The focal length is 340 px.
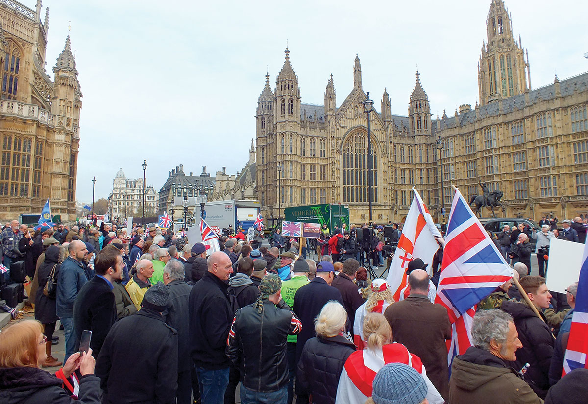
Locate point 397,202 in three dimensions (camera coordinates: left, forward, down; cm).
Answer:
(-1527, 5012, 14)

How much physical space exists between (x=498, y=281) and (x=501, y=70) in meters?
68.2

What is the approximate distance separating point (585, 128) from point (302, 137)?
30.9 m

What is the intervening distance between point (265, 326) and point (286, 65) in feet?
144

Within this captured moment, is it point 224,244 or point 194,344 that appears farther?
point 224,244

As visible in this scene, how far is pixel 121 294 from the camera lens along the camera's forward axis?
4.47m

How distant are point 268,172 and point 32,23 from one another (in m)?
28.1

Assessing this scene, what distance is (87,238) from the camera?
38.9ft

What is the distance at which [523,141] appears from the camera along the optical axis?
41000 millimetres

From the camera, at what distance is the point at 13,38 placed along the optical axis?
85.6ft

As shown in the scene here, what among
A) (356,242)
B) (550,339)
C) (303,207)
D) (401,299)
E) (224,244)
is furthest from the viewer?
(303,207)

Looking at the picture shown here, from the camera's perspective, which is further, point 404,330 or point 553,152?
point 553,152

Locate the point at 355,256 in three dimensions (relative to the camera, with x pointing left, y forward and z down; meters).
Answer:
(-2.71, 14.88, 2.38)

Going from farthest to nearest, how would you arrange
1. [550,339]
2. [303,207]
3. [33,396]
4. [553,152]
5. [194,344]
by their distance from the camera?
[553,152]
[303,207]
[194,344]
[550,339]
[33,396]

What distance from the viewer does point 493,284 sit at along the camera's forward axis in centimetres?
419

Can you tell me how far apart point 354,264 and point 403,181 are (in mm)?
47687

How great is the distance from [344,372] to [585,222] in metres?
17.1

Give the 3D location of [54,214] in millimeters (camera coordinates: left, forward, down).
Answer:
(18717, 26594, 996)

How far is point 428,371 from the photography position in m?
3.72

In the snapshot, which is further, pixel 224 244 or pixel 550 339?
pixel 224 244

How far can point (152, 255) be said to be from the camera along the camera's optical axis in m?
7.79

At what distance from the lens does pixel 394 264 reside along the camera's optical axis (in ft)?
18.6

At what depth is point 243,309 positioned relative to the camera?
361 centimetres
